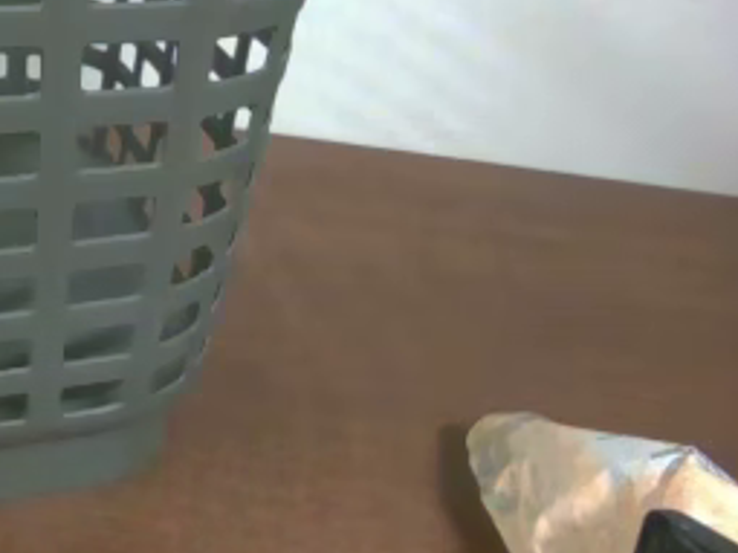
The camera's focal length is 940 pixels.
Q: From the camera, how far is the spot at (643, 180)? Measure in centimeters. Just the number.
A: 65.7
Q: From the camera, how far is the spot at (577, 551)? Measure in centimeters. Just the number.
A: 30.1
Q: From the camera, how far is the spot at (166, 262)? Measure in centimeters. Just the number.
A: 26.2
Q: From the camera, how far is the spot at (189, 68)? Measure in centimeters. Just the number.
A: 21.5
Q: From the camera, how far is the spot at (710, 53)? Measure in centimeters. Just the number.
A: 61.3
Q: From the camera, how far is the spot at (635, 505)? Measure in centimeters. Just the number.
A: 29.3
